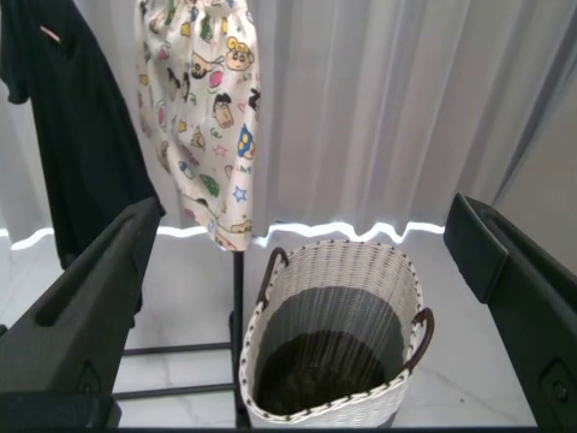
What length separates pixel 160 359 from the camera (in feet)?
3.763

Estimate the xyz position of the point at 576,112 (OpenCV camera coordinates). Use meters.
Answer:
(0.893, -0.323, 1.219)

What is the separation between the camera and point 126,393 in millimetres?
1040

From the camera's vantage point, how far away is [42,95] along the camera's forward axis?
649 mm

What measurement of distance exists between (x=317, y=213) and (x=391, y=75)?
646 mm

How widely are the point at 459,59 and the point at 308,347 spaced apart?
1.191 meters

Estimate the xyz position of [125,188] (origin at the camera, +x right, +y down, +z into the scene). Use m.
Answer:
(-0.260, -0.045, 0.609)

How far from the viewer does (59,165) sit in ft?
2.312

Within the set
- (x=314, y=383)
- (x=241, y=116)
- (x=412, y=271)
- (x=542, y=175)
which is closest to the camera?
(x=241, y=116)

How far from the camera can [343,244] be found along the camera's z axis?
952 mm

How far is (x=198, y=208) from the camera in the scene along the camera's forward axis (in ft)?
2.549

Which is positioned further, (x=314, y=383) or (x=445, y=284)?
(x=445, y=284)

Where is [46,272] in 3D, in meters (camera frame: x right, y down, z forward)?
(-0.902, 0.208, 1.403)

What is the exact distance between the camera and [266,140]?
1.503 metres

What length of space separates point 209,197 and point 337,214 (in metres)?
1.091

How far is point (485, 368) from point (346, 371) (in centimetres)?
46.6

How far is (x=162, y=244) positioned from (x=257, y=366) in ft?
2.881

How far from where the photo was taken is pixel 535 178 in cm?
136.5

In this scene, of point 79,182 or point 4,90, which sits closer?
point 79,182

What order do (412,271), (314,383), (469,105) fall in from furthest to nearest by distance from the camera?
(469,105) → (314,383) → (412,271)

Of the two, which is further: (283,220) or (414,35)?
(283,220)

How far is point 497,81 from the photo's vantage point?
1.538m

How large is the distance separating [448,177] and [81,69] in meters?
1.591
